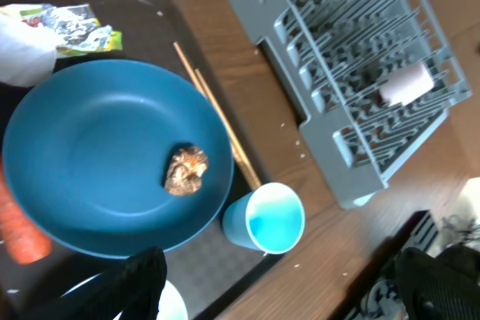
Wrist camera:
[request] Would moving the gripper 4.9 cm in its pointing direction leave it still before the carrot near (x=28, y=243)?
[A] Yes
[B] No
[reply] [A] Yes
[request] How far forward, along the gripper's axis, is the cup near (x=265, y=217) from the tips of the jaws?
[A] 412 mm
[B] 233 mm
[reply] [B] 233 mm
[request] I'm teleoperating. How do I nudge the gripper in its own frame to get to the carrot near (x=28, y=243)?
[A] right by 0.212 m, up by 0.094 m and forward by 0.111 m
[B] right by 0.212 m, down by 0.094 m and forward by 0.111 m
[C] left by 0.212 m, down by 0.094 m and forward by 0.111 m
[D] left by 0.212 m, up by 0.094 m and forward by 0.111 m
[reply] [C] left by 0.212 m, down by 0.094 m and forward by 0.111 m
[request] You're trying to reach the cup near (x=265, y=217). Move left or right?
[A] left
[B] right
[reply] [A] left
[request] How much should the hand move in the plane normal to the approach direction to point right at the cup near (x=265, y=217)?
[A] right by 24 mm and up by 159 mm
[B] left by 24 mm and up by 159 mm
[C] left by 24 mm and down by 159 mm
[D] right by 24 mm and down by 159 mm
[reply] [C] left by 24 mm and down by 159 mm
